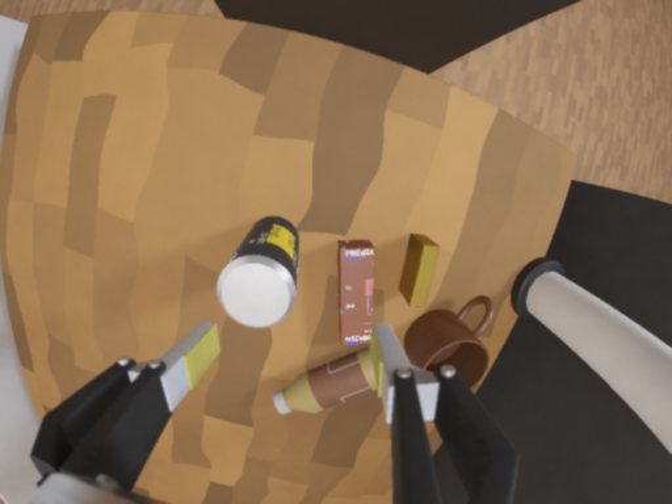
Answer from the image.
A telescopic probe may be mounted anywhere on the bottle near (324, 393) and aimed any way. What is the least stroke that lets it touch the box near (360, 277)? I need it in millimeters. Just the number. 12
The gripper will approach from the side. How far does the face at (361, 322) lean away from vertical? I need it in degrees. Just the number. 90
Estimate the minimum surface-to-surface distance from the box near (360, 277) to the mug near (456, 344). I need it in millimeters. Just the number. 49
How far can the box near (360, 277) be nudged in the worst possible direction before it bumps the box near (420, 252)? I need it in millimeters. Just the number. 35
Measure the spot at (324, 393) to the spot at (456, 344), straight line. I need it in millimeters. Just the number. 178
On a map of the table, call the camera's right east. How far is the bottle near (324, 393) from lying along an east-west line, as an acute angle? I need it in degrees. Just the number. 24
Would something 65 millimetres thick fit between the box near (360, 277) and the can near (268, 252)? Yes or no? no
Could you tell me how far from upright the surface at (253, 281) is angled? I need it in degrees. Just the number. 90
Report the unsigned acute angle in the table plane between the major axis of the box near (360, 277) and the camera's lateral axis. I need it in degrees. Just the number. 89
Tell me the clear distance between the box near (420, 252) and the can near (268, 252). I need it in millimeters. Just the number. 115
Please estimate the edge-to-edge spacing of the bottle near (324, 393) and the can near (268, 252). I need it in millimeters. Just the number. 126
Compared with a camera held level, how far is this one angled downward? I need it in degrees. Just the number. 71
